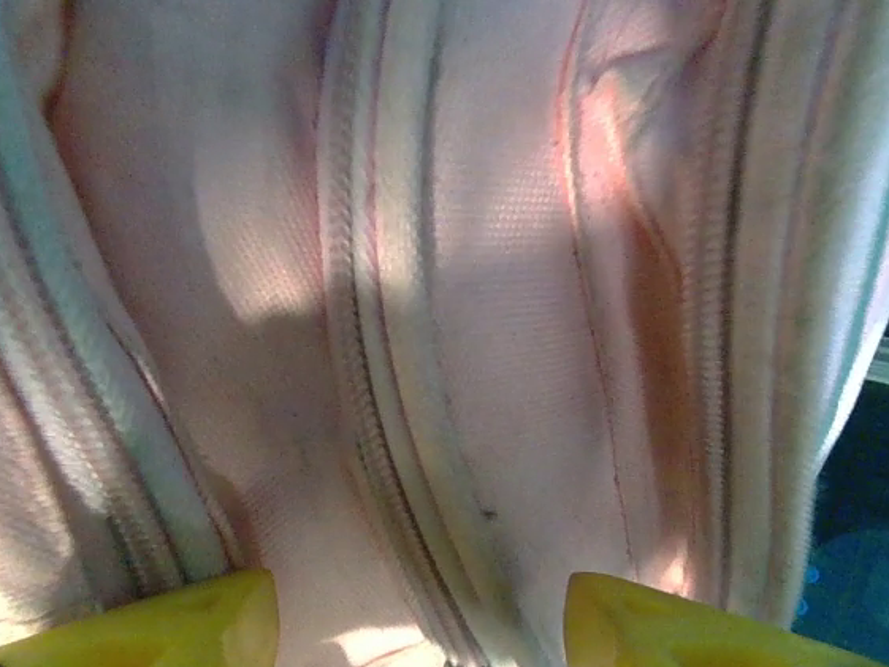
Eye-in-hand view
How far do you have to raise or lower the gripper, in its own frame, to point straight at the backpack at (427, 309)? 1.7 inches up
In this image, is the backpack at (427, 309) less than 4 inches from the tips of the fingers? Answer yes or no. yes
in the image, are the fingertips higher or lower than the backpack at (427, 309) lower
